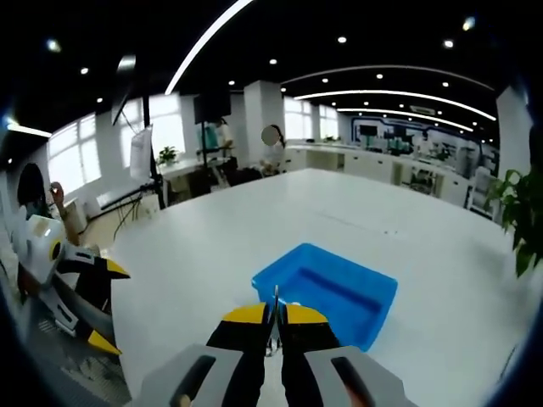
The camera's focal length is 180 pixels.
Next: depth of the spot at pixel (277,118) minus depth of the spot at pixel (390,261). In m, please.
Something like 3.79 metres.
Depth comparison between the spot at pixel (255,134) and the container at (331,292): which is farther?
The more distant is the spot at pixel (255,134).
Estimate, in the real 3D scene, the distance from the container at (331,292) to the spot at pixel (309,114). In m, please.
6.33 metres
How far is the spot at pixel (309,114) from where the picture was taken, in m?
The spot at pixel (309,114) sits about 5.27 metres away.
